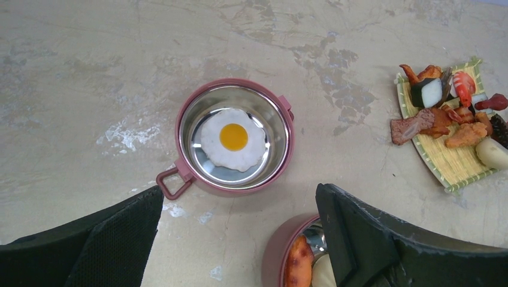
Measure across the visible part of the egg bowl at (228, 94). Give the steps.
True size ≈ 14.3 cm
Opposite edges: (176, 140), (293, 134)
Size in pixels = √((293 − 176)² + (140 − 134)²) = 117 px
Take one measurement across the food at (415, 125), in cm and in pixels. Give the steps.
True size ≈ 7.5 cm
Opposite edges: (391, 134), (434, 119)
Size in pixels = √((434 − 391)² + (134 − 119)²) = 46 px
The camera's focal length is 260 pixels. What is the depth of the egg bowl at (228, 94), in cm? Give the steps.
Depth = focal length × true size ÷ size in pixels = 260 × 14.3 ÷ 117 = 31.8 cm
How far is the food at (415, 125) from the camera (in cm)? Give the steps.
Depth = focal length × true size ÷ size in pixels = 260 × 7.5 ÷ 46 = 42.4 cm
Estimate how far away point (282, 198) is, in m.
0.366
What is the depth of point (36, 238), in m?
0.076
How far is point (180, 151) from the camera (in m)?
0.286
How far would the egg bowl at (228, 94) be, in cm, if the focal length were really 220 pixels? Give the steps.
Depth = focal length × true size ÷ size in pixels = 220 × 14.3 ÷ 117 = 26.9 cm
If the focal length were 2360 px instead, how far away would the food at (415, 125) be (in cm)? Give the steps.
Depth = focal length × true size ÷ size in pixels = 2360 × 7.5 ÷ 46 = 384.8 cm
